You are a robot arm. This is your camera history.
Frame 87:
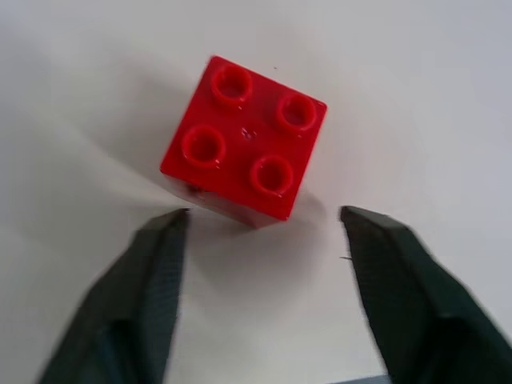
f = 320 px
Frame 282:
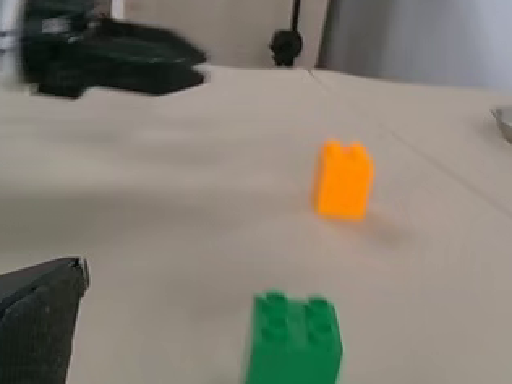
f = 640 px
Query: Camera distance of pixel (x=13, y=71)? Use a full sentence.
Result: The range from the camera to pixel (x=13, y=71) is 0.369 m.
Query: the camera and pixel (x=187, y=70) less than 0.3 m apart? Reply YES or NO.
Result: NO.
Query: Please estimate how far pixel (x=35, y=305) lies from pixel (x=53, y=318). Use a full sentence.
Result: The straight-line distance between pixel (x=35, y=305) and pixel (x=53, y=318) is 0.008 m.
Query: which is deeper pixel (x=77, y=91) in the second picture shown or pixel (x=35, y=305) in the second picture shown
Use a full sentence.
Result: Comparing pixel (x=77, y=91) in the second picture shown with pixel (x=35, y=305) in the second picture shown, the object at greater depth is pixel (x=77, y=91) in the second picture shown.
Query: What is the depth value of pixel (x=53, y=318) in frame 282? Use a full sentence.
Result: In camera coordinates, pixel (x=53, y=318) in frame 282 has a depth of 0.091 m.
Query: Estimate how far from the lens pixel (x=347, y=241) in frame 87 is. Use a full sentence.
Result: Pixel (x=347, y=241) in frame 87 sits 0.094 m from the camera.
